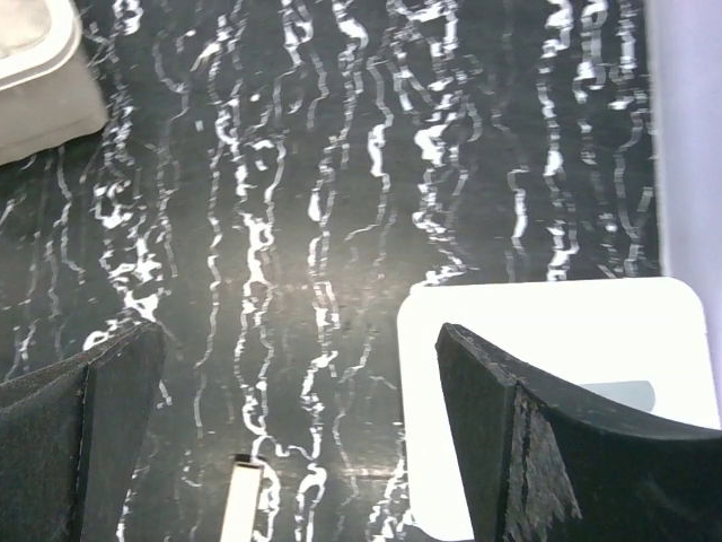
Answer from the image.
Relative to the camera, the spot at x=146, y=390 sits at a depth of 5.1 inches.
The spot at x=173, y=274 and the spot at x=596, y=416 sit about 15.9 inches from each other.
Measured from the camera, the spot at x=17, y=356 is 15.4 inches away.
The range from the camera to the spot at x=361, y=154 is 18.5 inches.
In this image, the depth of the spot at x=544, y=428 is roughly 3.2 inches.
Measured in 3D, the distance from the spot at x=93, y=258 to the spot at x=361, y=154 is 10.4 inches.
The 3D distance between the spot at x=17, y=356 and the spot at x=544, y=428 comes to 17.7 inches.
